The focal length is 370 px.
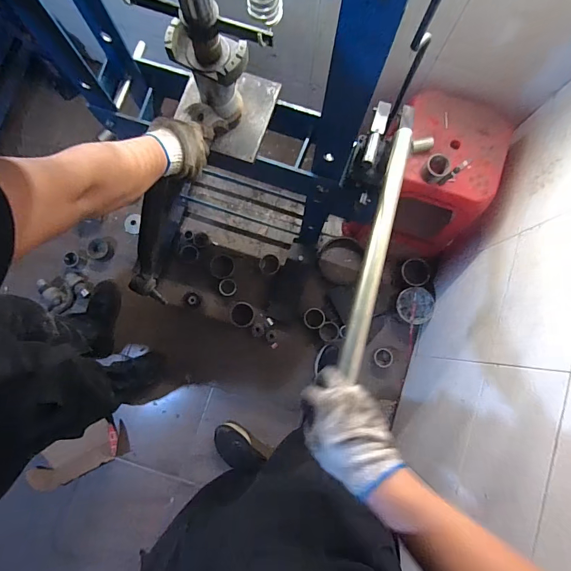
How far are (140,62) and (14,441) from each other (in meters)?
0.780

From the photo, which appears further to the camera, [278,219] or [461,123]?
[278,219]

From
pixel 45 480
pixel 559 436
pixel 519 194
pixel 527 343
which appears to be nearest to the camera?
pixel 559 436

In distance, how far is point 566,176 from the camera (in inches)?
30.66

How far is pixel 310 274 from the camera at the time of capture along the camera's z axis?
129.0 cm

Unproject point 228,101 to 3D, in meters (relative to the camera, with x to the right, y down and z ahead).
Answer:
(-0.113, -0.367, 0.743)

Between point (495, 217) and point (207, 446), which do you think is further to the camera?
point (207, 446)

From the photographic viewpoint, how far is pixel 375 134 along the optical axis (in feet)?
2.252

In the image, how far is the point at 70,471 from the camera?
1214mm

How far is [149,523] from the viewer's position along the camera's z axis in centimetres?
122.3

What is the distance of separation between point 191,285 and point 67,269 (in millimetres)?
417

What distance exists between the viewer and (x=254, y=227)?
1319 millimetres

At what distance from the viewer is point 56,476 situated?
120.2 centimetres

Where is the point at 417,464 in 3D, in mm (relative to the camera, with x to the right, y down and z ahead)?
(345, 468, 976)

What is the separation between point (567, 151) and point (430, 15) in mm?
527

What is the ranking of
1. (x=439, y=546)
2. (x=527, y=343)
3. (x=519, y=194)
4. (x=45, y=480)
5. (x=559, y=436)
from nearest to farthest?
(x=439, y=546) → (x=559, y=436) → (x=527, y=343) → (x=519, y=194) → (x=45, y=480)

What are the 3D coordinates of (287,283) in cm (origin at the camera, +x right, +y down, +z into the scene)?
(0.8, -0.6, 128.0)

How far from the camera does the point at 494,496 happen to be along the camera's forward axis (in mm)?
678

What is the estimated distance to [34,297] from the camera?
1145 millimetres

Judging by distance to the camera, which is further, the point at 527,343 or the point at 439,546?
the point at 527,343

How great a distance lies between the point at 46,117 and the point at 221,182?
0.732 metres

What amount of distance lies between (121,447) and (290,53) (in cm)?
130.7

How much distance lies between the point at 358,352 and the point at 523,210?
0.643 metres
